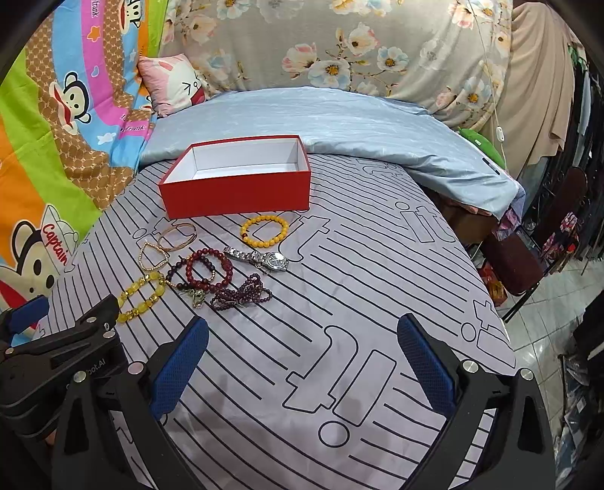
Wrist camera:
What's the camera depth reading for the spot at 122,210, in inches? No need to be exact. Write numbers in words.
fourteen inches
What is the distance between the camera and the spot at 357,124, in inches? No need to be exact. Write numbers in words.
twenty-six inches
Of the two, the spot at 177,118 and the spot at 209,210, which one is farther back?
the spot at 177,118
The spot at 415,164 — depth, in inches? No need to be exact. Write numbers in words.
twenty inches
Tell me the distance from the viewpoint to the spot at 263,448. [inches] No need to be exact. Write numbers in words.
five inches
